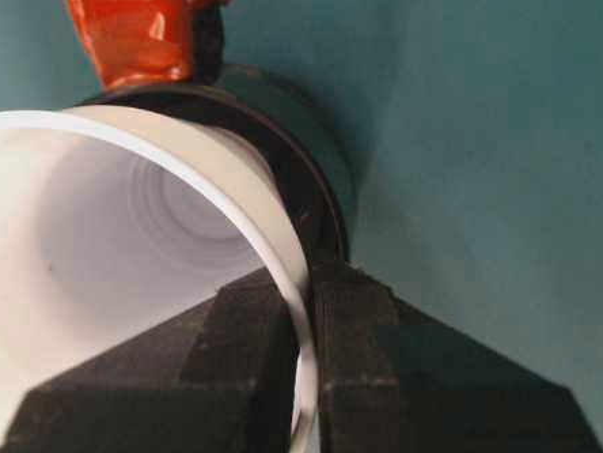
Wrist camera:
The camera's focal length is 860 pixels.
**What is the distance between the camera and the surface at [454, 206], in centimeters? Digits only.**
23.4

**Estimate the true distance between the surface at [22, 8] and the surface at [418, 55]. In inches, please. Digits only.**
4.1

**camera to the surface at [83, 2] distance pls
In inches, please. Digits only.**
6.2

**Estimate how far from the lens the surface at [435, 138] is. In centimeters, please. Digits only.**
22.9

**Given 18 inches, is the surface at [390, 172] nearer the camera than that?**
Yes.

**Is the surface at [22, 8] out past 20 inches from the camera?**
No.

